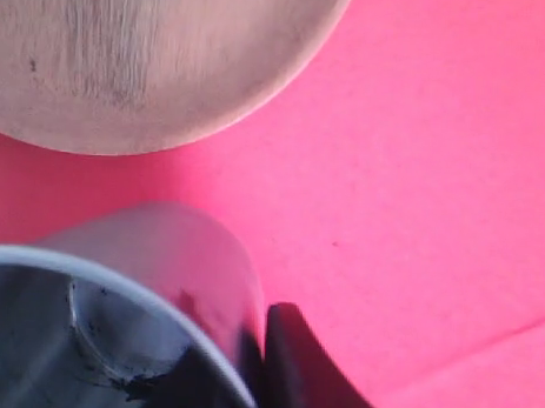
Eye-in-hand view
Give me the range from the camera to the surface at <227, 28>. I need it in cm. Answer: The depth is 16.7 cm.
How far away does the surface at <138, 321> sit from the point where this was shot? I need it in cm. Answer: The camera is 16.5 cm from the surface at <138, 321>.
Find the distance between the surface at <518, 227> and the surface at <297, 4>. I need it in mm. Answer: About 98 mm.
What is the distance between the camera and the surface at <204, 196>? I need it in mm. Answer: Roughly 183 mm from the viewpoint.
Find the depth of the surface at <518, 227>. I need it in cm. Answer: 18.7 cm, roughly.
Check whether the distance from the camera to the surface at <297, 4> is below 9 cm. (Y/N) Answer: N
